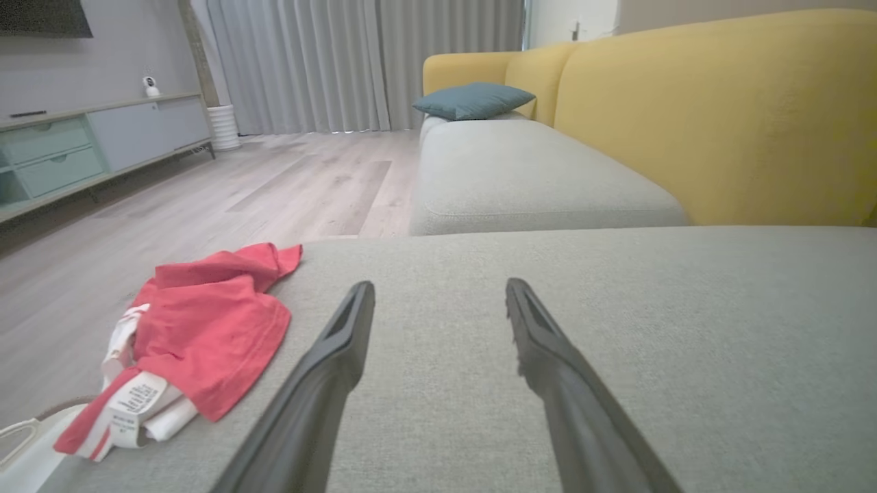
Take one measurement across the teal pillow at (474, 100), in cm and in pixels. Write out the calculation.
Actual size: about 64.3 cm
Edge pixels: (414, 107), (534, 95)
Apparent size = sqrt((534 - 414)^2 + (107 - 95)^2) = 121 px
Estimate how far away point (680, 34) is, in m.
0.77
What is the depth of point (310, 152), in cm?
281.9
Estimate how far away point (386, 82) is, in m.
3.46
